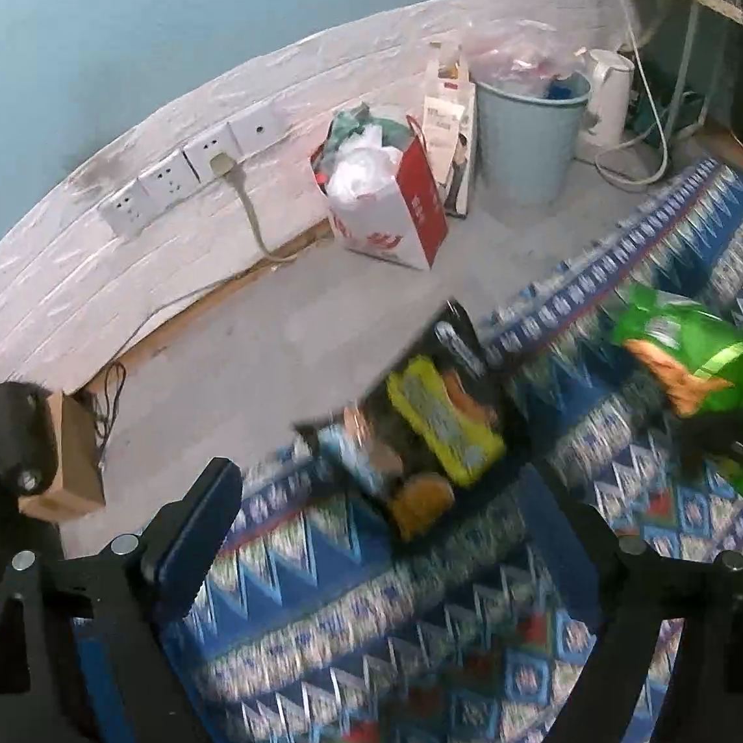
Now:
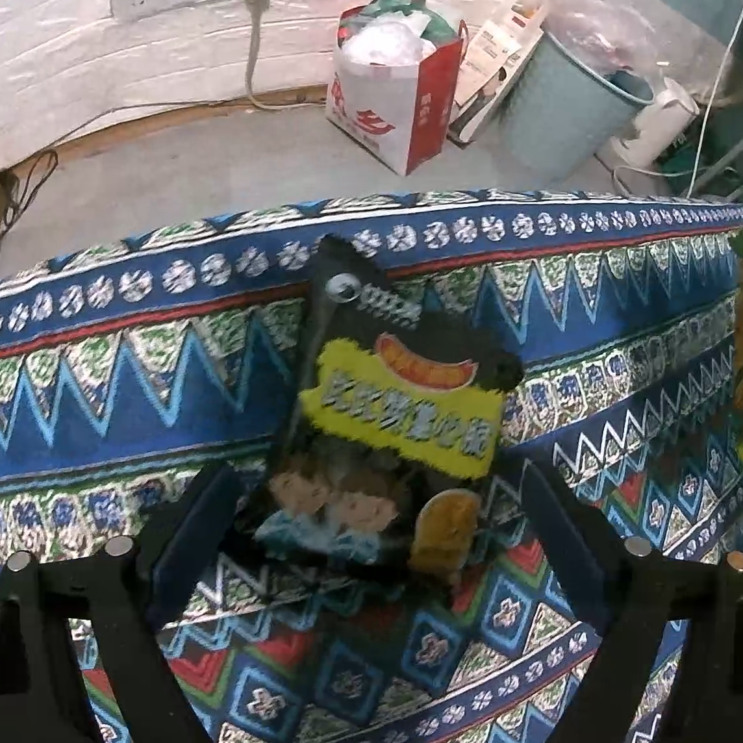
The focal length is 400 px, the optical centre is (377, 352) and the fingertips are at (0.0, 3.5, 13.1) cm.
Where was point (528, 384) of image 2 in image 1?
[579, 433]
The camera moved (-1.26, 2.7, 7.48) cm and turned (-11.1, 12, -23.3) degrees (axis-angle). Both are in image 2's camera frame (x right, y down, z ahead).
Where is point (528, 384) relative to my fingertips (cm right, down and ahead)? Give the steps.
Same point in image 1: (579, 433)
Lens distortion: too large to triangulate
Estimated depth ~ 16.4 cm
Right of the camera ~ 6.5 cm
Down from the camera ~ 1.4 cm
Offset = (right, down, depth) - fingertips = (6.5, 1.4, 16.4) - (0.0, 3.5, 13.1) = (6.5, -2.1, 3.3) cm
If I closed now, would that point be between the fingertips? no
